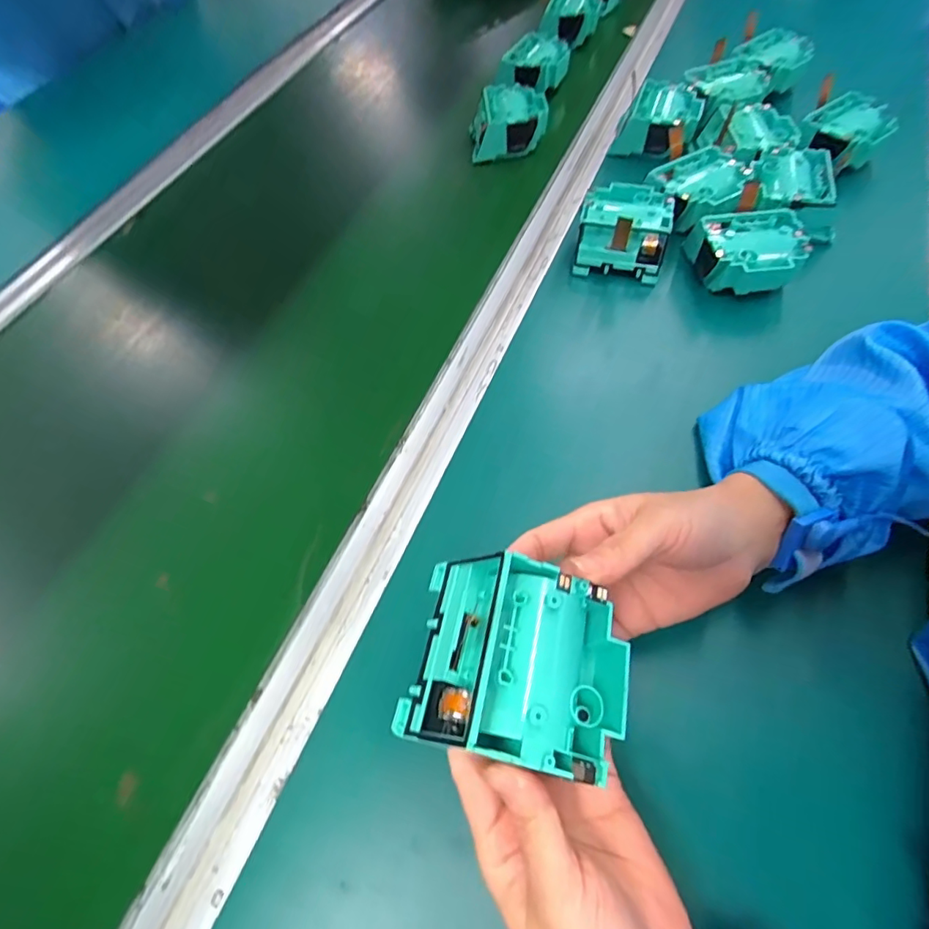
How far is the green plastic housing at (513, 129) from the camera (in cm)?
55.4
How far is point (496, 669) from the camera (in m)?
0.193
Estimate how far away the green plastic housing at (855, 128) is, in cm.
48.7
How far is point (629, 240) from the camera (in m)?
0.430
